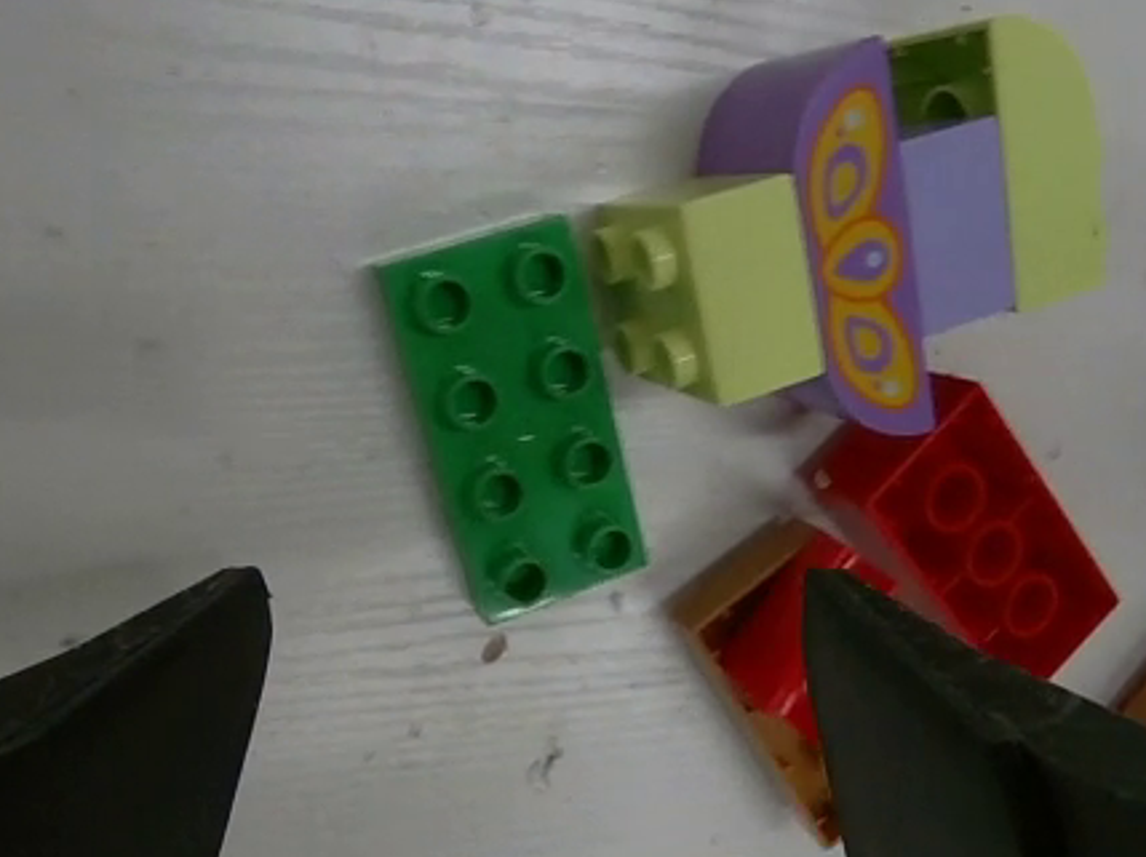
Question: Scanned at equal distance, which of the green lego at (492, 308) or the lilac brick at (955, 169) would fill fewer pixels of a time-of-flight sensor's image?
(A) the lilac brick (B) the green lego
Answer: A

Question: Claim one: the green lego at (492, 308) is bigger than the lilac brick at (955, 169). Claim two: the lilac brick at (955, 169) is bigger than the green lego at (492, 308). Which claim is false, claim two or claim one?
(A) claim one (B) claim two
Answer: B

Question: Should a gripper that must stay clear of the pale yellow-green lego at (701, 260) avoid moving left from the lilac brick at (955, 169), as seen by the camera?
(A) no (B) yes
Answer: B

Question: If the arm picks up the lilac brick at (955, 169) and sets it down on the pale yellow-green lego at (701, 260), is its sideways motion in the image leftward?
(A) no (B) yes
Answer: B

